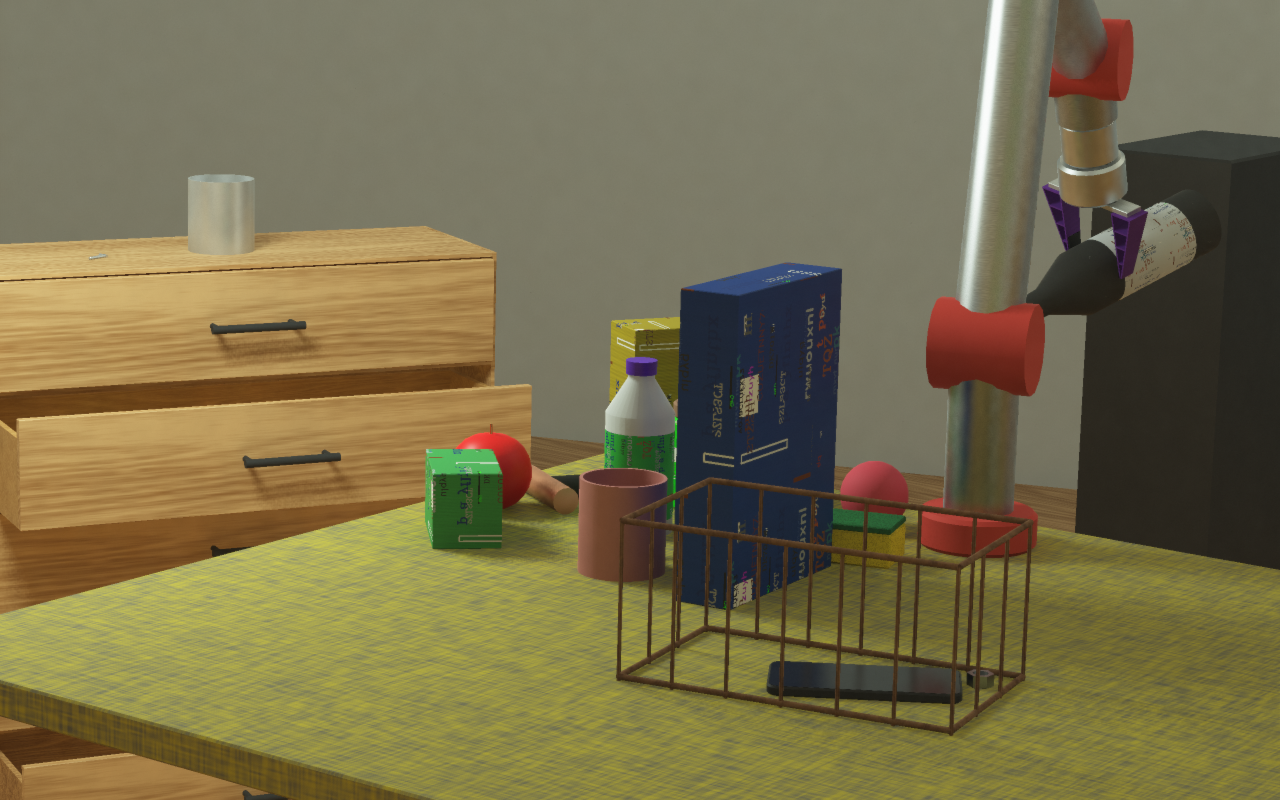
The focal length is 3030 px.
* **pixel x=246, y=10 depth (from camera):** 6.61 meters
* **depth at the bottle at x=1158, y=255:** 3.36 meters
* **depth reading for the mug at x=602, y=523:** 2.73 meters
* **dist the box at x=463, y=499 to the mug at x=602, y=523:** 0.17 meters
